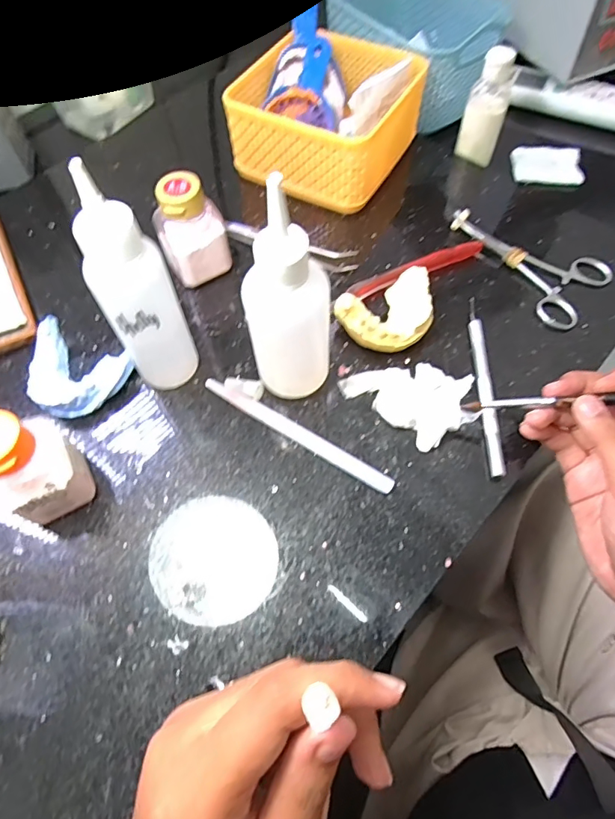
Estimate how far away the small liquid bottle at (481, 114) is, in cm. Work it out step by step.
Edge pixels: (507, 45), (470, 162)
Real size across the line of sight: about 10.5 cm
Apparent size = sqrt((507 - 470)^2 + (162 - 45)^2) = 123 px
Focal length: about 470 px
Depth = focal length * real size / apparent size = 470 * 10.5 / 123 = 40.1 cm
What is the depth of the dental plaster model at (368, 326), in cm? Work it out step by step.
Edge pixels: (335, 319), (429, 283)
Real size across the line of sight: about 6.9 cm
Apparent size = sqrt((429 - 335)^2 + (319 - 283)^2) = 101 px
Depth = focal length * real size / apparent size = 470 * 6.9 / 101 = 32.1 cm
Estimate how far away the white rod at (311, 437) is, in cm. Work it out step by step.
Edge pixels: (206, 381), (392, 489)
Real size across the line of sight: about 13.6 cm
Apparent size = sqrt((392 - 206)^2 + (489 - 381)^2) = 215 px
Depth = focal length * real size / apparent size = 470 * 13.6 / 215 = 29.7 cm
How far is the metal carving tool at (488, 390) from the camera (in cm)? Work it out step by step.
Edge pixels: (471, 297), (498, 479)
Real size across the line of sight: about 12.2 cm
Apparent size = sqrt((498 - 471)^2 + (479 - 297)^2) = 184 px
Depth = focal length * real size / apparent size = 470 * 12.2 / 184 = 31.2 cm
